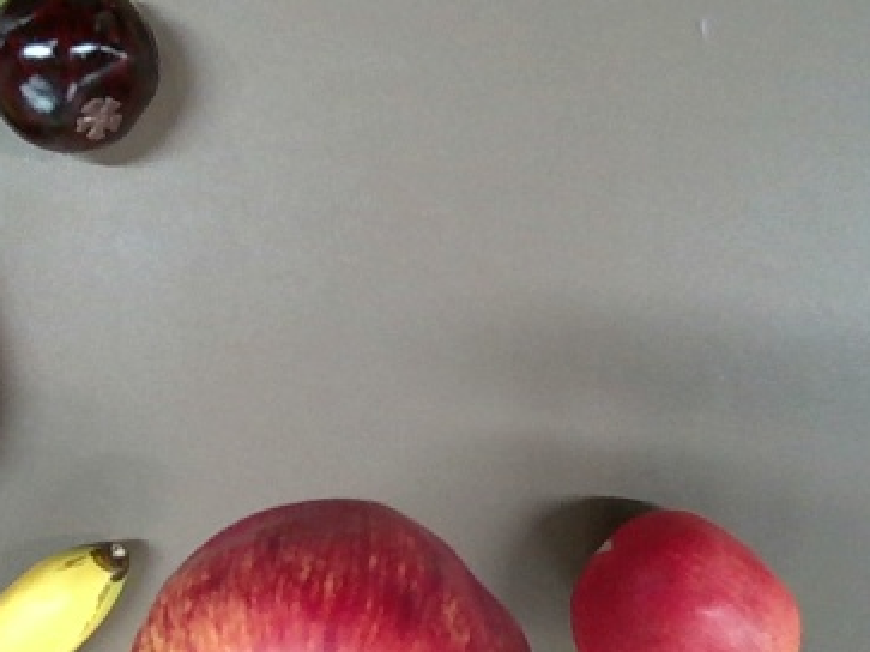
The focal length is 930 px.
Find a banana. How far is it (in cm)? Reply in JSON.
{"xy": [29, 629], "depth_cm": 34.9}
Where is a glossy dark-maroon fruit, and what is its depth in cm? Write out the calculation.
Pixel: (68, 46)
Opposite edges: (5, 121), (126, 0)
Apparent size = √((126 - 5)² + (121 - 0)²) = 171 px
Physical size ≈ 5.9 cm
Depth = focal length · physical size / apparent size = 930 · 5.9 / 171 = 32.1 cm
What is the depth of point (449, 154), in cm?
36.1
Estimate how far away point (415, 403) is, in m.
0.373
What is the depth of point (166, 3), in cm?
35.6
